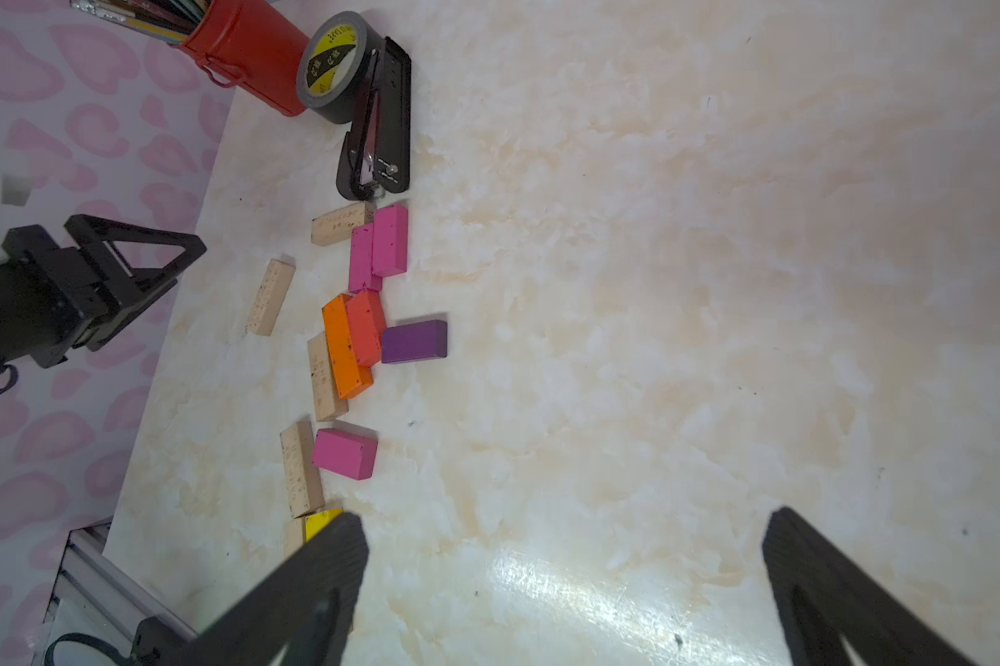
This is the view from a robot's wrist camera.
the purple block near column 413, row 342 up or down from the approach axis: down
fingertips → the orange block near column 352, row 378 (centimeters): 32
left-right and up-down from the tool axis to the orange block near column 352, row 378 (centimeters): 18 left, then 13 down
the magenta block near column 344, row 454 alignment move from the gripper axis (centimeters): 18 left, then 18 down
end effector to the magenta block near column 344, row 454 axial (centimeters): 19
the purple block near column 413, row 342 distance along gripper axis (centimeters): 23
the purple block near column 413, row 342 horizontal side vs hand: left
